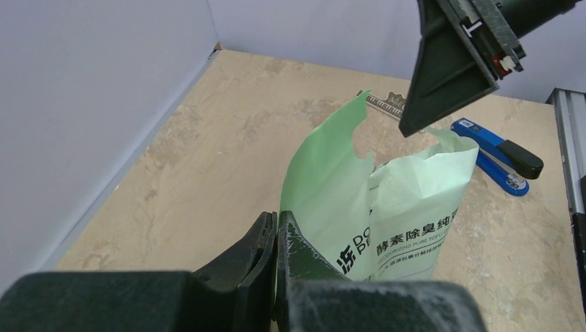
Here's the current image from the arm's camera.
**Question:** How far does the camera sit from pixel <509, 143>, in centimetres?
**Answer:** 46.3

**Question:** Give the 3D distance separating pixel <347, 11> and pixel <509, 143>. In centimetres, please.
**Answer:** 37.6

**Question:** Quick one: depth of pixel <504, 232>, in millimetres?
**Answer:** 442

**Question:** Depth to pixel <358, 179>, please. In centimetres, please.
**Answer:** 17.4

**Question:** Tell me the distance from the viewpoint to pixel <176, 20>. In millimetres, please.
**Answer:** 629

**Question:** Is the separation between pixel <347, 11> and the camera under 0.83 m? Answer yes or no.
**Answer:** Yes.

